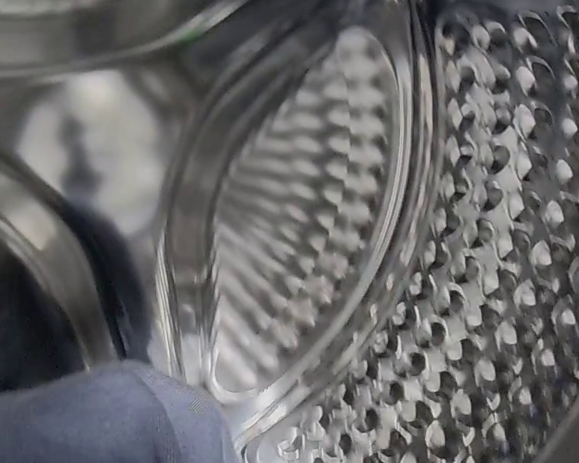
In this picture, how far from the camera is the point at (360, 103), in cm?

31.7 cm.

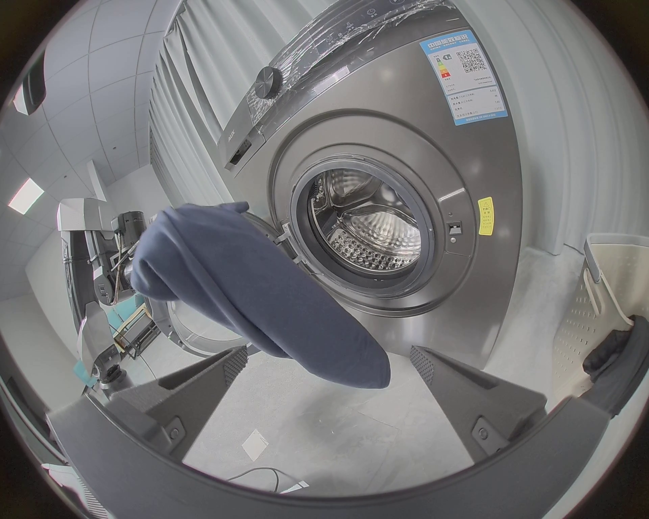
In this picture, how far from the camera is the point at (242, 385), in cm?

68.0 cm.

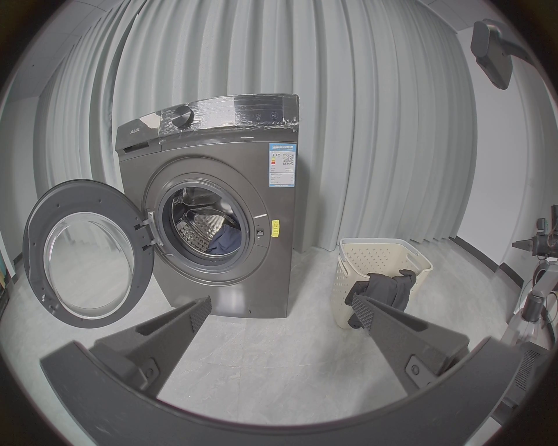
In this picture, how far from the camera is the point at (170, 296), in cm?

57.9 cm.

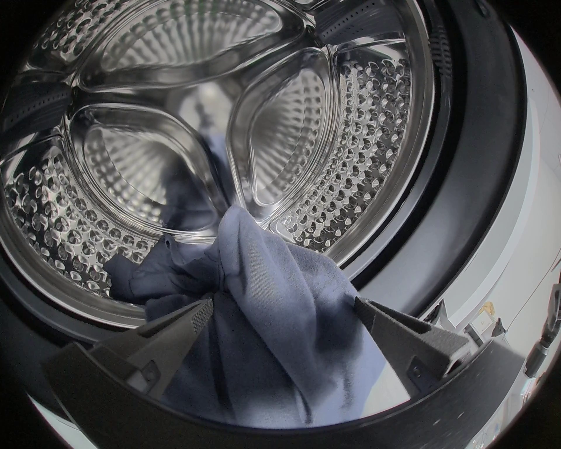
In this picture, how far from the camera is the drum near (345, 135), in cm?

26.4 cm.

